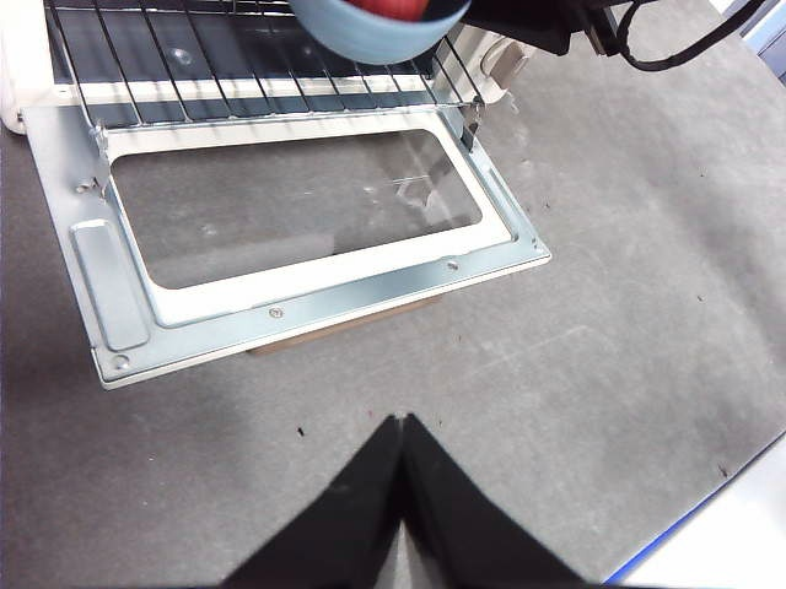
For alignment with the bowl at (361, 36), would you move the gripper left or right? For the bowl at (361, 36), it's left.
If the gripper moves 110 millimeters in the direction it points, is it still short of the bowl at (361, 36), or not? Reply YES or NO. YES.
